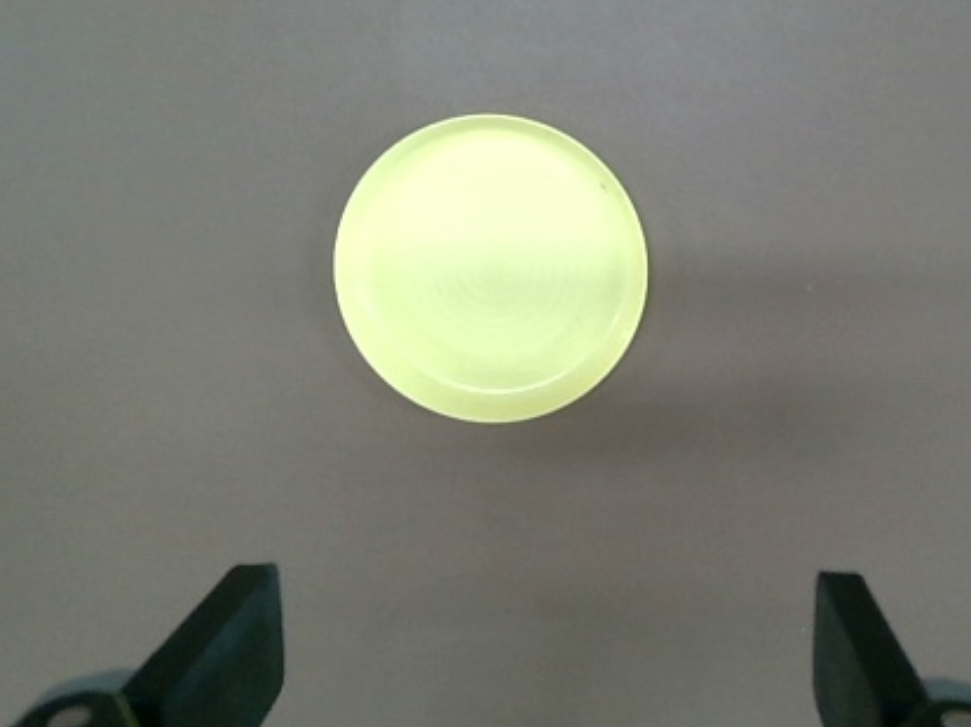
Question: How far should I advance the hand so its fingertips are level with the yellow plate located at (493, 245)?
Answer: 15.4 inches

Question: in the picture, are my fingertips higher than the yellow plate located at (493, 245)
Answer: no

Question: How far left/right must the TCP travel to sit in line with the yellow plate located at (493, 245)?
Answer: left by 2.3 inches

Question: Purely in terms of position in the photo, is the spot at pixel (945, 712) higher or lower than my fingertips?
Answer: lower

